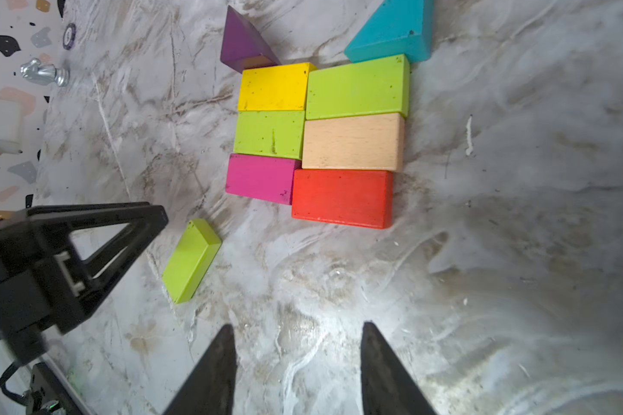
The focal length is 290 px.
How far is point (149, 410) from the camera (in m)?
0.264
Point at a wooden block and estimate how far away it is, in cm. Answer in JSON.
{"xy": [352, 142], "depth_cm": 16.7}
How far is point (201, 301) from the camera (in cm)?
24.1
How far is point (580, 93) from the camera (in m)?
0.127
